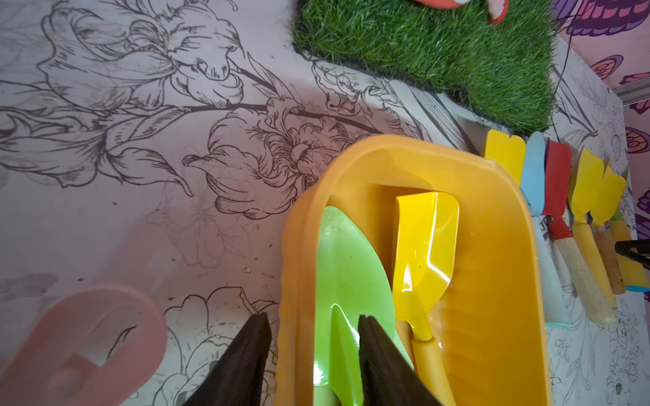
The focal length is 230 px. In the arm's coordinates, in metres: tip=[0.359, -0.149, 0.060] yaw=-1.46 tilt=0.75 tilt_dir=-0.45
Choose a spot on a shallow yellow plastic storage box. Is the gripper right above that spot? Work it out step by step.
Shallow yellow plastic storage box: pixel (486, 317)
Where the gripper would land: (281, 300)
Offset right in the picture ≈ 0.129 m
Offset up in the picture ≈ -0.016 m
Picture right, in the arm's axes = (cos(yaw), sin(yaw)) = (cos(-1.46), sin(-1.46)) = (0.111, -0.994)
Picture up, in the arm's axes = (-sin(yaw), cos(yaw)) = (0.994, 0.111)
Move = offset right × picture right + offset up × picture up = 0.129 × (0.111, -0.994) + (-0.016) × (0.994, 0.111) = (-0.002, -0.130) m
New position = tip + move = (0.359, -0.149) + (-0.002, -0.130) = (0.357, -0.279) m
Length of the move = √((-0.002)² + (-0.130)²) = 0.130 m
Lined up (within 0.02 m)? 0.130 ≥ 0.02, so no
